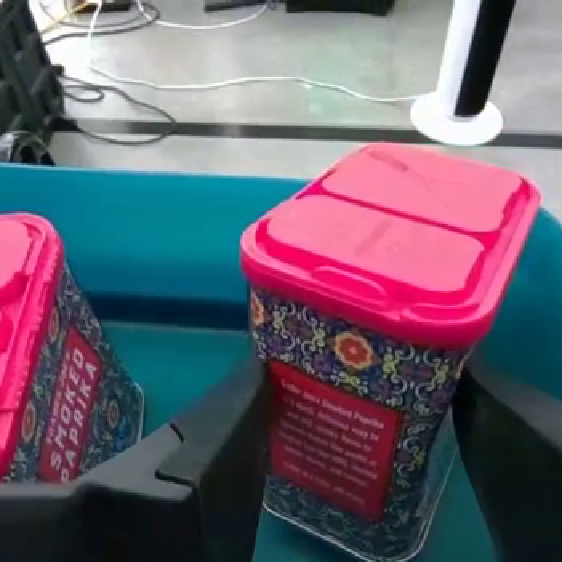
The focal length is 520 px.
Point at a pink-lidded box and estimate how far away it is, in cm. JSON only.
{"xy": [380, 256], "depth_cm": 8.9}
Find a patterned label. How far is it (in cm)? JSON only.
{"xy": [333, 429], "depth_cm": 10.5}
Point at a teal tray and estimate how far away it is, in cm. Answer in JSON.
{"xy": [149, 226], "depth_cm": 15.7}
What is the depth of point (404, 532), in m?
0.123
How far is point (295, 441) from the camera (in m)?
0.113
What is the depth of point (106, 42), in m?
2.060
